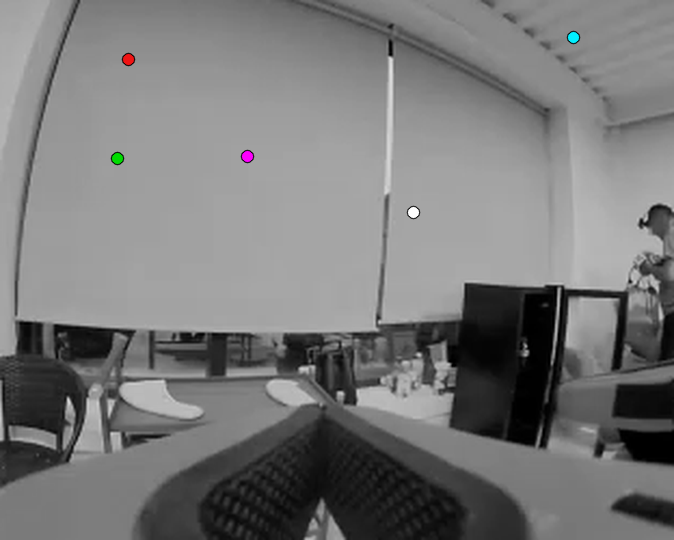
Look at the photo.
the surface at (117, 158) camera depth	3.9 ft
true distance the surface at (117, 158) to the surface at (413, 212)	5.2 ft
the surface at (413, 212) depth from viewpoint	6.3 ft
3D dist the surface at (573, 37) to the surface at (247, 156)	8.9 ft
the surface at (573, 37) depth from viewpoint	6.4 ft
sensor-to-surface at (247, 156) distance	4.8 ft
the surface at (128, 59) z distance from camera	3.8 ft
